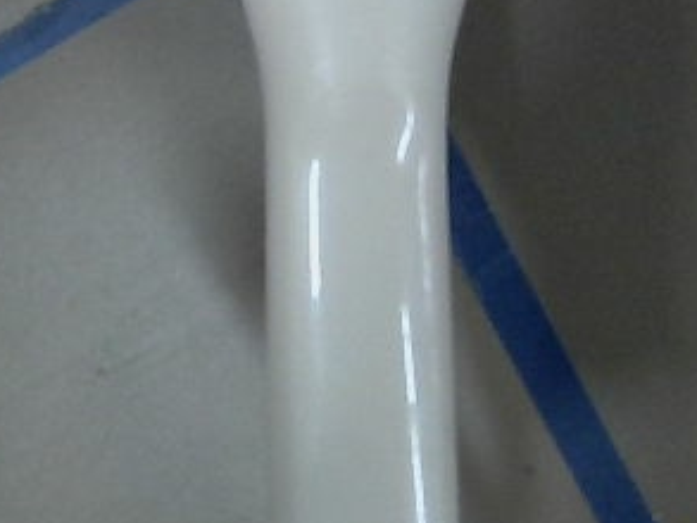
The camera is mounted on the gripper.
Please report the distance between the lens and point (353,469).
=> 0.128 m
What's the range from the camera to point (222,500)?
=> 0.225 m
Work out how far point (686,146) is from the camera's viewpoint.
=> 0.207 m
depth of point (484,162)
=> 0.209 m
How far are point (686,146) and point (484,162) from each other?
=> 0.037 m
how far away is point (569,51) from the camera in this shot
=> 0.204 m
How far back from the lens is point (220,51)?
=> 0.206 m
